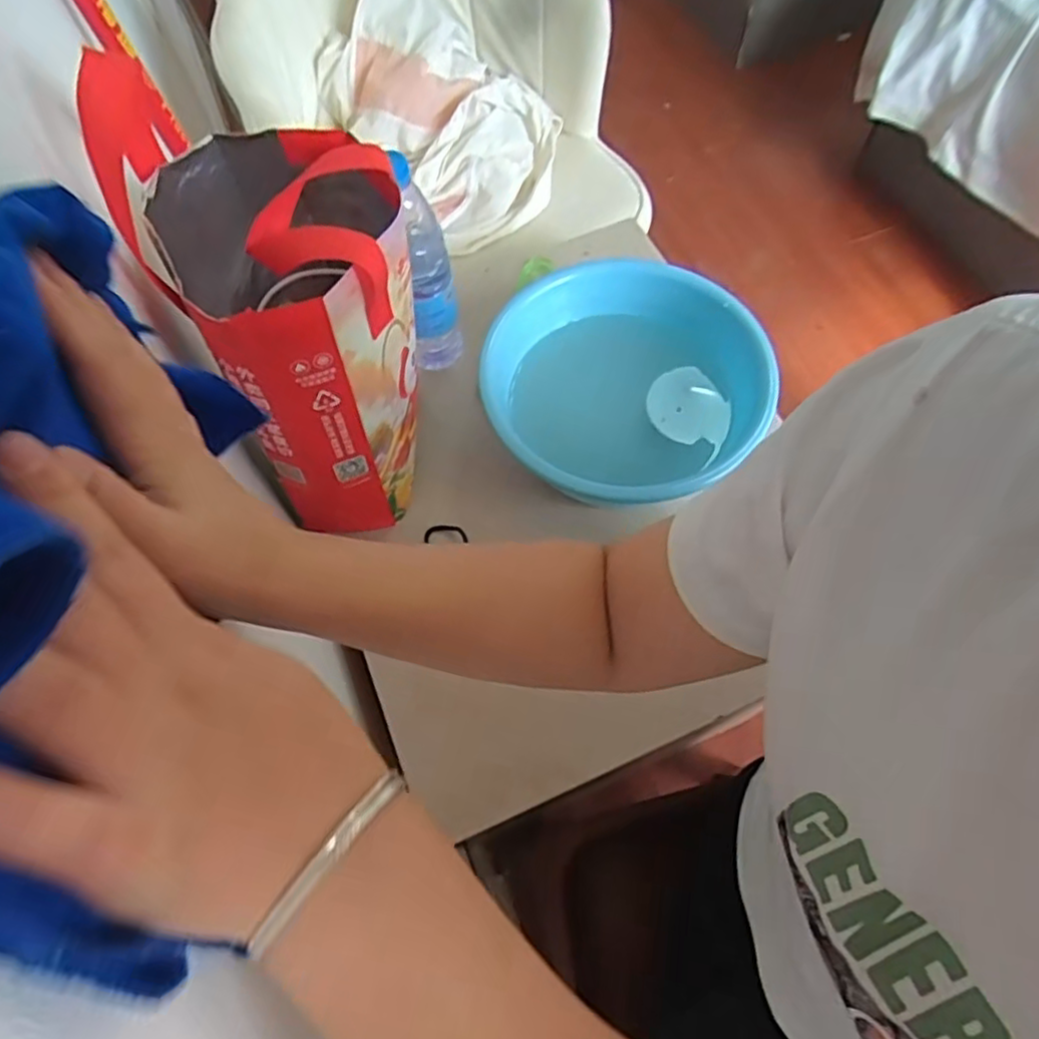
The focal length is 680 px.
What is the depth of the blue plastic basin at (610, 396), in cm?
62.4
